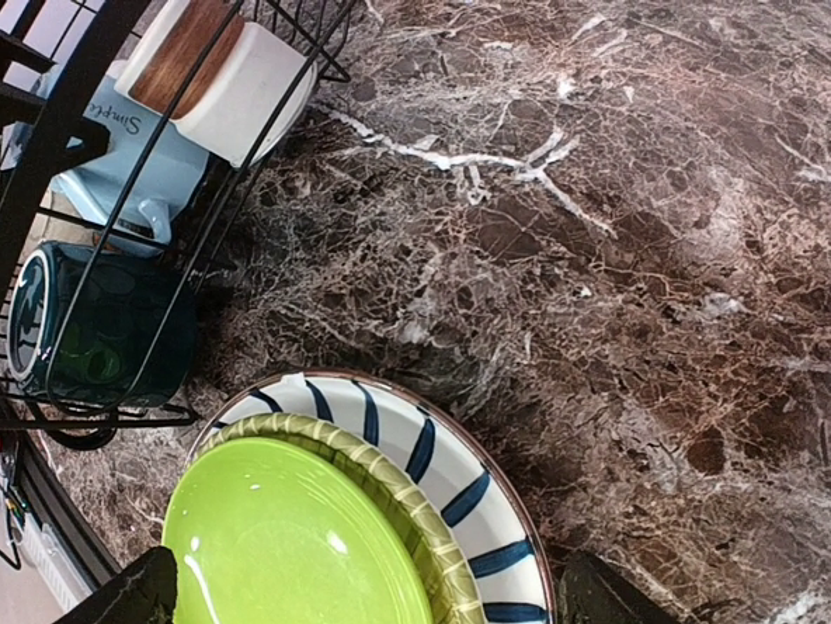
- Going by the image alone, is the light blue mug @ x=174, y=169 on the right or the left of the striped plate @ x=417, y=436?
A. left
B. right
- A
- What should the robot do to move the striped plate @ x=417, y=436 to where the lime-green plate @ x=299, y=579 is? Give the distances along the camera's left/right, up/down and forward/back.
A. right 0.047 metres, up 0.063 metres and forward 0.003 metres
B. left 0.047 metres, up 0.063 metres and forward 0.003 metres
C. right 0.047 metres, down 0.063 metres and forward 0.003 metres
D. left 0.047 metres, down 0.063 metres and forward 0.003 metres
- D
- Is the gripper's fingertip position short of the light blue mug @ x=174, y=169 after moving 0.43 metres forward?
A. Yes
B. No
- B
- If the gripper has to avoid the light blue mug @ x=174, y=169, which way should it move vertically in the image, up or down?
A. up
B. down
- B
